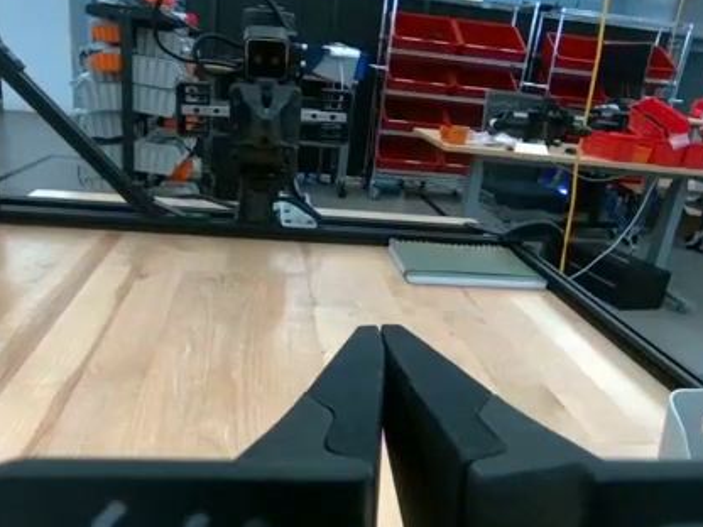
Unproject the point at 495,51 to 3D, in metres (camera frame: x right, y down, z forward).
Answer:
(1.082, -1.599, 4.146)

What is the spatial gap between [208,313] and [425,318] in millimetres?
213

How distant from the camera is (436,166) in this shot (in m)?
4.42

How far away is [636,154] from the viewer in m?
2.60

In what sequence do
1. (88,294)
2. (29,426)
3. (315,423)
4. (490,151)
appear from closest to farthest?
(315,423), (29,426), (88,294), (490,151)

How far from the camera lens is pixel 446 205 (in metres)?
4.42

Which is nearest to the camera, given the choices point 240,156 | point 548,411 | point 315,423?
point 315,423

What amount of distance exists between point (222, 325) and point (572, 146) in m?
2.59

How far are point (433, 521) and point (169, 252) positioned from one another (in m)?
0.62

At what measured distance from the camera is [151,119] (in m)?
2.64

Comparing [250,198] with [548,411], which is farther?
[250,198]

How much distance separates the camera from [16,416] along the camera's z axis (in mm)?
344

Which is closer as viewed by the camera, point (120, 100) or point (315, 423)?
point (315, 423)

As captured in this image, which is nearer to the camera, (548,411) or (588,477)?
(588,477)

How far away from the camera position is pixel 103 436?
0.34m

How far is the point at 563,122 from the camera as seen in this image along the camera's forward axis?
2735mm

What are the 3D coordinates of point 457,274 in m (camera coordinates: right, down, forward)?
(0.125, 0.013, 0.663)

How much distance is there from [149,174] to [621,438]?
8.716 feet

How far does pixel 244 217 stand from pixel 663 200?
296.3cm

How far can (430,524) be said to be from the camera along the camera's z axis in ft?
0.24

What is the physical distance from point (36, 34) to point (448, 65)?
325.9 centimetres

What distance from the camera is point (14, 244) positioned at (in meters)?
0.62

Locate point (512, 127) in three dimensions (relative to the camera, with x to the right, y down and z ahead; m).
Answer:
(0.788, -0.669, 2.719)
